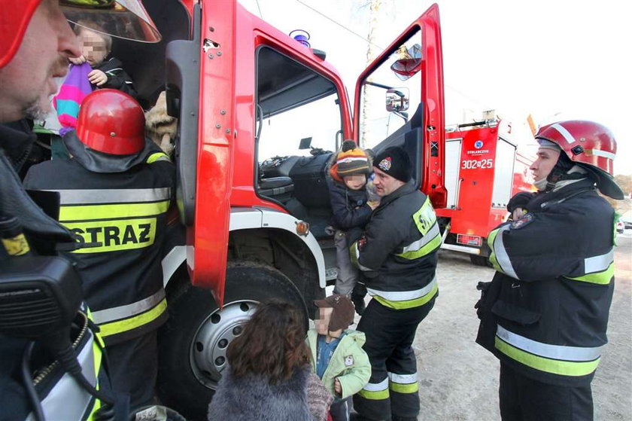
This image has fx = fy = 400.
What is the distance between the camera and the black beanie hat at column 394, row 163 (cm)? 230.4
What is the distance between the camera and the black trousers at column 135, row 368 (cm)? 170.4
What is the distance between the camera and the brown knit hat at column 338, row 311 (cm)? 202.1
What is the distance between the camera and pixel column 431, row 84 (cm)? 268.7
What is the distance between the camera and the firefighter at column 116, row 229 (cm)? 158.5
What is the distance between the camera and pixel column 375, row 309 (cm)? 229.5
